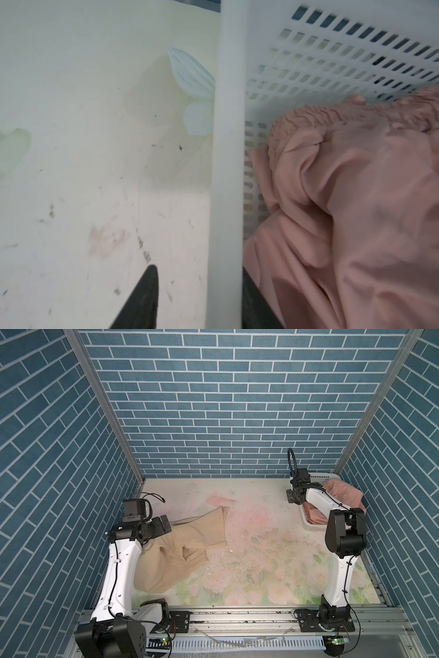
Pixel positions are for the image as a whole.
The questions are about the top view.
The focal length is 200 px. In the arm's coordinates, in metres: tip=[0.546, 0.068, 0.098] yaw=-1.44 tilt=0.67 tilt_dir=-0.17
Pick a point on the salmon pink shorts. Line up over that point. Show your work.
Salmon pink shorts: pixel (361, 221)
Going straight down, the gripper lands at: (188, 273)
Gap right in the picture ≈ 0.113 m
Gap up in the picture ≈ 0.018 m
Picture right, in the arm's axes = (cos(yaw), sin(yaw)) = (cos(-1.44), sin(-1.44)) = (0.130, -0.991)
Picture up, in the arm's axes = (-sin(yaw), cos(yaw)) = (0.991, 0.130)
Move = gap right · picture right + gap up · picture up = 0.113 · (0.130, -0.991) + 0.018 · (0.991, 0.130) = (0.033, -0.110) m
Target = tip + move = (0.546, 0.068) + (0.033, -0.110) = (0.579, -0.042) m
Distance to move = √(0.033² + (-0.110)²) = 0.115 m
Lined up before moving (within 0.02 m)? 0.115 ≥ 0.02, so no
